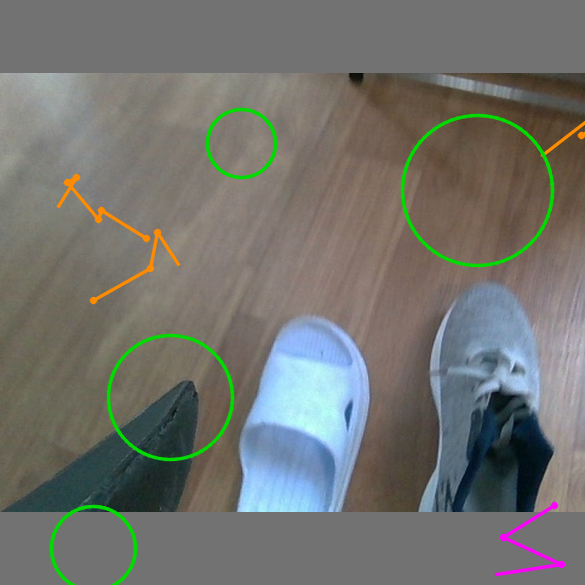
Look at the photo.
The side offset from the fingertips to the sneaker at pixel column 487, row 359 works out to 0.099m to the right.
